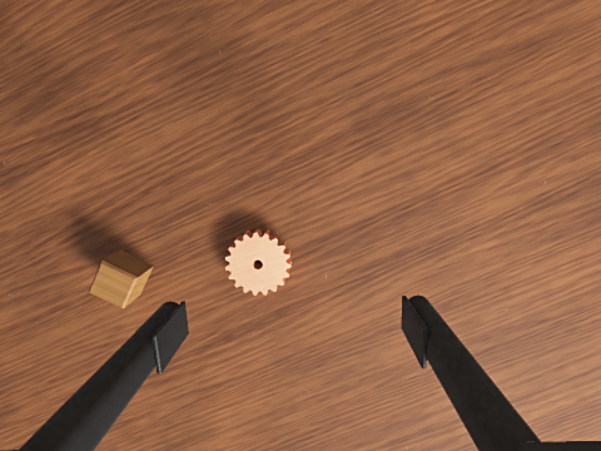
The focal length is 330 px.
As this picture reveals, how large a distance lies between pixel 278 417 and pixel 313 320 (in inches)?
3.35

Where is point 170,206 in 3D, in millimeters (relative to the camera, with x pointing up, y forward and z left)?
(13, 217, 85)

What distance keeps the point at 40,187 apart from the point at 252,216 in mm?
137

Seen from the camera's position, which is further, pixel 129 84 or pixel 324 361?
pixel 324 361

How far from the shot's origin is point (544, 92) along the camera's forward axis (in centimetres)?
19.8

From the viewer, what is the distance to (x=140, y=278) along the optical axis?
211 mm

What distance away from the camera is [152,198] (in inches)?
8.52

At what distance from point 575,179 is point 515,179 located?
0.128 ft

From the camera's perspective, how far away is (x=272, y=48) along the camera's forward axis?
0.196m

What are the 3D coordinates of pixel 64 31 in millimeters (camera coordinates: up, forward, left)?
(114, 196, 139)

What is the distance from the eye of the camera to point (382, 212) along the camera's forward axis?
8.49 inches

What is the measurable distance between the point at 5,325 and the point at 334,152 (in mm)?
261

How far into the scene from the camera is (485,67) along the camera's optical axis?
19.6cm

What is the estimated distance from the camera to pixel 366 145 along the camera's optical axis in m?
0.207

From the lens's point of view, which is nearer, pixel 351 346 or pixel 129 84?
pixel 129 84

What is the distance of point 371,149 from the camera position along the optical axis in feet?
0.680

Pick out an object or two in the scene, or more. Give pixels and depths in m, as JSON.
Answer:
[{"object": "gear", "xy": [256, 271], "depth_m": 0.213}, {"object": "cube", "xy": [120, 278], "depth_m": 0.203}]
